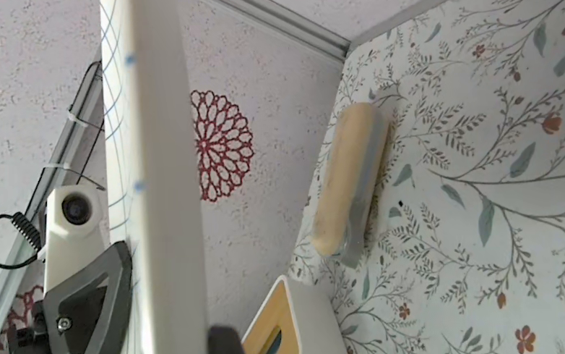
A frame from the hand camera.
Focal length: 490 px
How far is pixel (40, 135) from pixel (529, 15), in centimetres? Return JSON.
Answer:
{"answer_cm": 64}
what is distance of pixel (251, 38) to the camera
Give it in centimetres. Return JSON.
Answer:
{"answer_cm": 83}
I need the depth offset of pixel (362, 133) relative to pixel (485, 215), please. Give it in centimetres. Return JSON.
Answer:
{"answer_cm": 15}
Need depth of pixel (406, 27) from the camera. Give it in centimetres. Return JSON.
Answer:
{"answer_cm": 67}
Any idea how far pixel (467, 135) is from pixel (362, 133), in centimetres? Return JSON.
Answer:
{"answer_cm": 13}
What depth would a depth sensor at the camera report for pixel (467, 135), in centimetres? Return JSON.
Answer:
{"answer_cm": 51}
